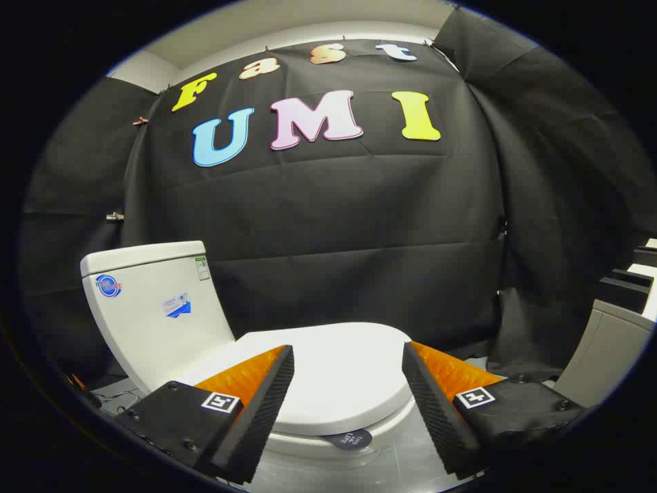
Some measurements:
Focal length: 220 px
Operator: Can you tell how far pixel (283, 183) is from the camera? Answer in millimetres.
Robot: 847 mm
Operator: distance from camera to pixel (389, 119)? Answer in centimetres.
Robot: 80.0 cm
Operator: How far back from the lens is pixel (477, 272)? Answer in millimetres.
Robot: 799 mm
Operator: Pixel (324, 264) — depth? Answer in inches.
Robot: 33.3 in
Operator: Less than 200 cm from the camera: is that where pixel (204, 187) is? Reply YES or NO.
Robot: YES
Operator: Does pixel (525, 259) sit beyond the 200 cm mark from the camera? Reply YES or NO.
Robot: NO
